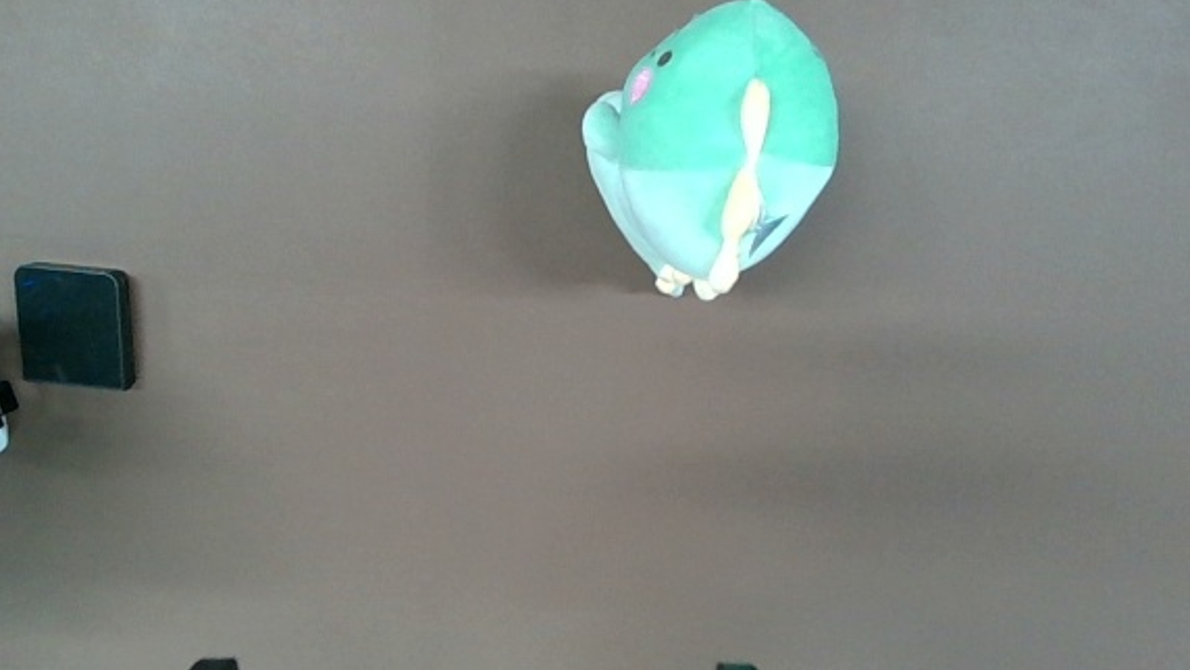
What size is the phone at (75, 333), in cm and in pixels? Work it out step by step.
Physical span ≈ 8.4 cm
Endpoints: (75, 267), (75, 385)
Span in the image = 385 − 267 = 118 px
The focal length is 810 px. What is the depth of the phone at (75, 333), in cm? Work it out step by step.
Depth = focal length × physical span / span in the image = 810 × 8.4 / 118 = 57.7 cm
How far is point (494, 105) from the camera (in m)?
0.517
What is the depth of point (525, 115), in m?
0.519
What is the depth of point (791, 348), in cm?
56.0
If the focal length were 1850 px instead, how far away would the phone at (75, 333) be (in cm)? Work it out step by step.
Depth = focal length × physical span / span in the image = 1850 × 8.4 / 118 = 131.7 cm
